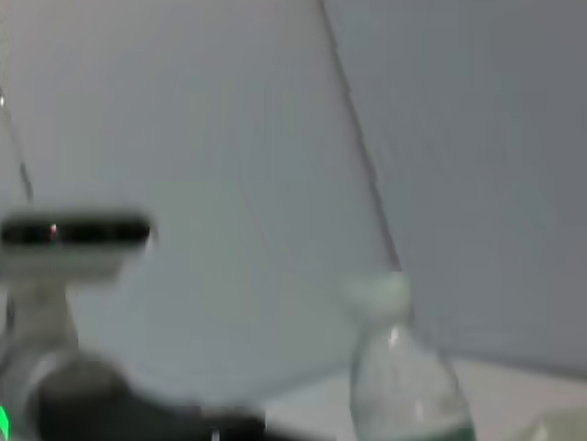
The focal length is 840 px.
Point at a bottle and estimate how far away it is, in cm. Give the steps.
Location: (411, 417)
Edge pixels: (358, 436), (467, 406)
Apparent size = sqrt((467 - 358)^2 + (436 - 406)^2) = 113 px
True size: about 5.7 cm
Distance = focal length * true size / apparent size = 840 * 5.7 / 113 = 42.4 cm
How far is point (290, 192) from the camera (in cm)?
89.2
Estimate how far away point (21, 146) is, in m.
0.827
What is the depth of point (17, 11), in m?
0.828
